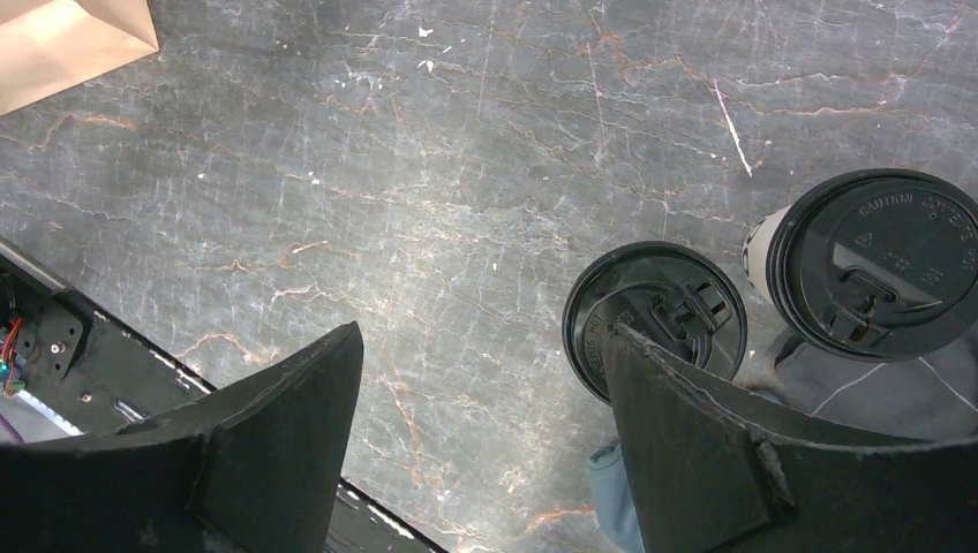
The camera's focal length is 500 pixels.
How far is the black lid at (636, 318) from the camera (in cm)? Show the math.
Actual size ~ 8.5 cm
Edge pixels: (563, 333), (741, 299)
Size in pixels = sqrt((741 - 563)**2 + (333 - 299)**2) = 181 px
Distance from the camera = focal length * actual size / size in pixels = 500 * 8.5 / 181 = 23.5 cm
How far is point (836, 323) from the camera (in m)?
0.223
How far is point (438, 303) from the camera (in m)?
0.390
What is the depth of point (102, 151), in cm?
44.7
